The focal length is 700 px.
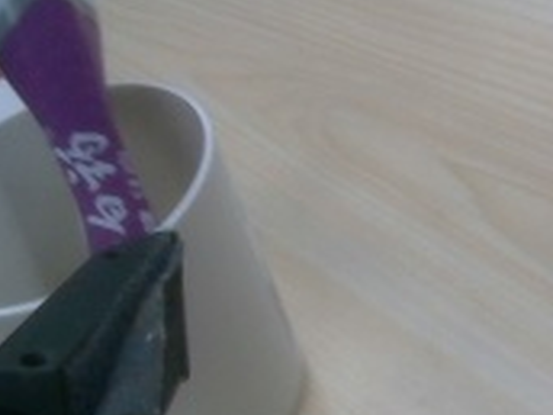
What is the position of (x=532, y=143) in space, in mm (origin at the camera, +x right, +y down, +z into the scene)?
(103, -26, 271)

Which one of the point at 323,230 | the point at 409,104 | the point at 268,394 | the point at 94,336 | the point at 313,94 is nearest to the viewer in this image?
the point at 94,336

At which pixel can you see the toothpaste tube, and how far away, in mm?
(27, 17), 156 mm

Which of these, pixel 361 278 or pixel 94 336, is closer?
pixel 94 336

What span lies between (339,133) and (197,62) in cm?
11.1

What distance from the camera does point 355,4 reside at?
380 mm

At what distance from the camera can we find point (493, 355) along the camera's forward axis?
0.211 m

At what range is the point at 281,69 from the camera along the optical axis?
35.7 centimetres

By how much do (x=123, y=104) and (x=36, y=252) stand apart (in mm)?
50

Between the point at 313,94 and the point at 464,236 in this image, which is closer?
the point at 464,236

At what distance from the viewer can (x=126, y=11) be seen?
1.460ft

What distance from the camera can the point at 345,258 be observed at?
0.257 m

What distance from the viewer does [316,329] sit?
239 millimetres

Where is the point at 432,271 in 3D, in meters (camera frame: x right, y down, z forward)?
(0.055, 0.023, 0.241)

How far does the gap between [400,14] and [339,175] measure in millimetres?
119

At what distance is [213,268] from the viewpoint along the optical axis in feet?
0.534

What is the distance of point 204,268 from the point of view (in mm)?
160

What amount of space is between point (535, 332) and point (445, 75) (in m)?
0.145
